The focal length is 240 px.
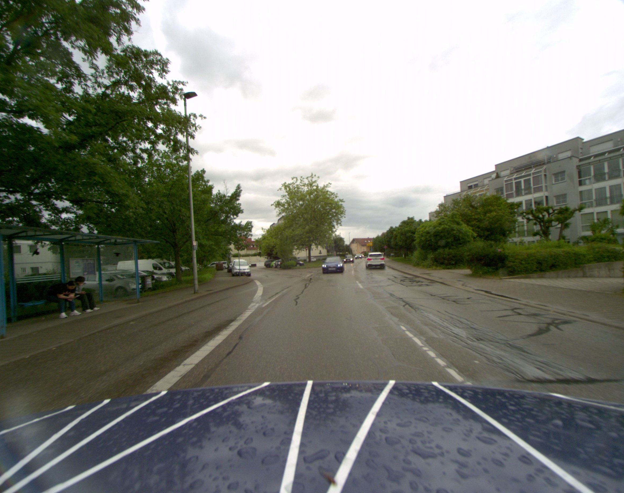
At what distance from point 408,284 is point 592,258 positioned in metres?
10.7

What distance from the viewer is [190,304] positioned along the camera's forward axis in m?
8.98

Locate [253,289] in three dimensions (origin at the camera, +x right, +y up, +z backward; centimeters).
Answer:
(-317, -232, -1288)

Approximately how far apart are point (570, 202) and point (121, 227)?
43.5m

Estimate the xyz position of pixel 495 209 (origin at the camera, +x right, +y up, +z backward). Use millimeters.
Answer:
(18143, 3670, -24494)

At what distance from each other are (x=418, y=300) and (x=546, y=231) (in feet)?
98.4

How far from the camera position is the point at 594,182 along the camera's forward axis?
28587 mm

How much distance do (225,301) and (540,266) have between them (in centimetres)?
1498

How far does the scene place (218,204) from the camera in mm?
15857

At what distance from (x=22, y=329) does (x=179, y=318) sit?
152 inches

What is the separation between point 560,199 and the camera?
34.2 m

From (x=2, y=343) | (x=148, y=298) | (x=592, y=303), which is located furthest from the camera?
(x=148, y=298)

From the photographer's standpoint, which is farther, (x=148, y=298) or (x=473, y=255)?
(x=473, y=255)

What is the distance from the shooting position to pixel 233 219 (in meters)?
16.4

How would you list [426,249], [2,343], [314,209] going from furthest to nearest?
[314,209] > [426,249] > [2,343]

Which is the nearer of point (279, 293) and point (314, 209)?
point (279, 293)

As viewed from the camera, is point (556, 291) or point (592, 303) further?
point (556, 291)

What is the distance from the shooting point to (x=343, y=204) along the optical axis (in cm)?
4800

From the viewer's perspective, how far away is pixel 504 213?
963 inches

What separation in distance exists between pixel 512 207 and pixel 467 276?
18.9 meters

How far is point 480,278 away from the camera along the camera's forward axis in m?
12.2

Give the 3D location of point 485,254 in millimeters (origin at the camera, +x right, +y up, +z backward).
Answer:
(8739, -407, -12301)

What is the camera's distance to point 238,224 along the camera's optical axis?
58.3 feet
